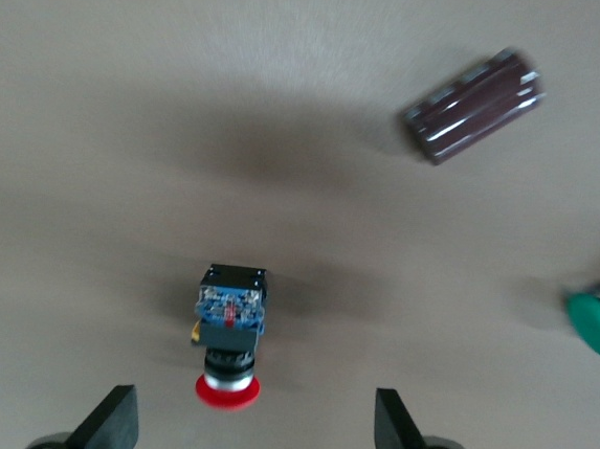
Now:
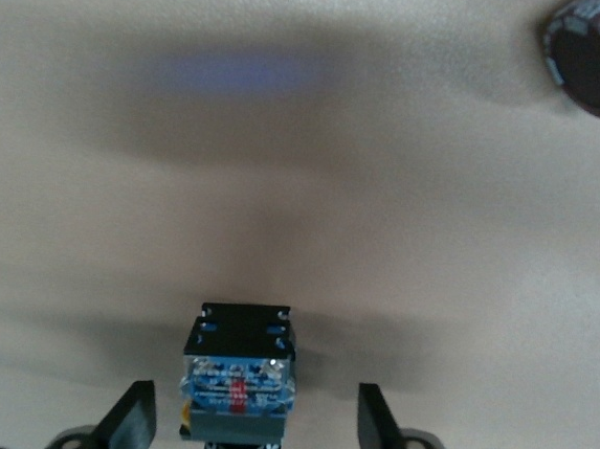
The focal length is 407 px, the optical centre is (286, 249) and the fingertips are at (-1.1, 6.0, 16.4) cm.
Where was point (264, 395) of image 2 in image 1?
[245, 314]
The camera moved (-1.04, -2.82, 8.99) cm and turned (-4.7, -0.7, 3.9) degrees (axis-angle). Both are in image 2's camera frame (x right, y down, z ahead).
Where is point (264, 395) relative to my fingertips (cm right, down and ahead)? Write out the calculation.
In image 1: (245, 314)
Lens distortion: small
Corrected for the turn = (245, 314) rotated by (4.7, 0.7, -3.9) degrees = (254, 283)
Shift in y = 283 - 395 = -112 px
Pixels from centre = 283 - 249 = 34 px
Depth = (focal length * move down - pixels from centre * move ahead) / shift = (407 * (-2.82) - 34 * 8.99) / (-112) = (-1147.74 - 305.66) / (-112) = -1453.4 / (-112) = 13.0 cm
Right of the camera = (x - centre x) * depth / focal length = (264 - 286) * 13.0 / 407 = -0.7 cm
Down from the camera = (y - centre y) * depth / focal length = (395 - 249) * 13.0 / 407 = 4.7 cm
From the fingertips = (right, down, depth) - fingertips = (-0.7, 4.7, 13.0) - (-1.1, 6.0, 16.4) = (0.4, -1.3, -3.4) cm
Between the fingers? maybe
